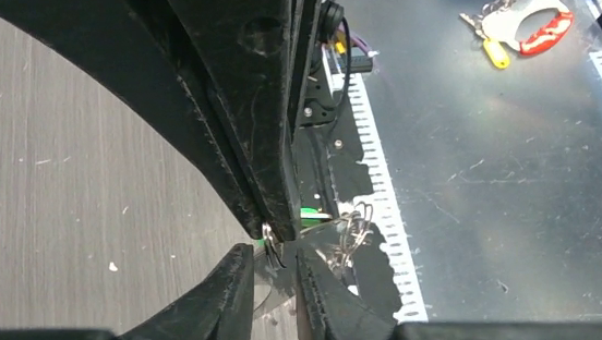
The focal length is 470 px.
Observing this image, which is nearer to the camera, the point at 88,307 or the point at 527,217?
the point at 88,307

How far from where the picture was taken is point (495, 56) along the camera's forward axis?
661mm

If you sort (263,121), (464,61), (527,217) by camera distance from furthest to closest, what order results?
1. (464,61)
2. (527,217)
3. (263,121)

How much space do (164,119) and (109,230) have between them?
0.441 metres

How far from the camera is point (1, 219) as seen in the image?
0.489m

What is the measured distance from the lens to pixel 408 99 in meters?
0.620

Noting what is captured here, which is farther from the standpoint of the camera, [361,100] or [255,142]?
[361,100]

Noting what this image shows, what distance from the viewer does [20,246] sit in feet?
1.568

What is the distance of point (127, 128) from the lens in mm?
557

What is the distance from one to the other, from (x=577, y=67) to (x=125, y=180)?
2.035 feet

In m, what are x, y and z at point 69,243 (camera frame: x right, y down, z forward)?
(-0.247, 0.078, 0.486)

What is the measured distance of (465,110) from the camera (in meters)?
0.621

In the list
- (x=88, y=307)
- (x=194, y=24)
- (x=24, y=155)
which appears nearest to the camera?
(x=194, y=24)

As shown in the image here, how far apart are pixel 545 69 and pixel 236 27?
69.0 centimetres

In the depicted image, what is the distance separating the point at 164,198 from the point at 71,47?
0.458 meters

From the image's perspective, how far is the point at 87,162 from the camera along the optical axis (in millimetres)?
531

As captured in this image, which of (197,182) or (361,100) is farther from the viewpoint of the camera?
(361,100)

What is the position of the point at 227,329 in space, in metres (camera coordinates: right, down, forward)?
(-0.013, 0.028, 0.080)

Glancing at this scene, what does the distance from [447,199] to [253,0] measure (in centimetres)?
51.8

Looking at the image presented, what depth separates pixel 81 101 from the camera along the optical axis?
56.5 cm

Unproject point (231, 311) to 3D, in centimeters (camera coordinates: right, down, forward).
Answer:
(-1.4, 2.9, 9.3)

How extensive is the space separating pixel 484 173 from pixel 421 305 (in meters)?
0.187

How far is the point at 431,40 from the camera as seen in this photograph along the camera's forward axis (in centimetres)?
66.9
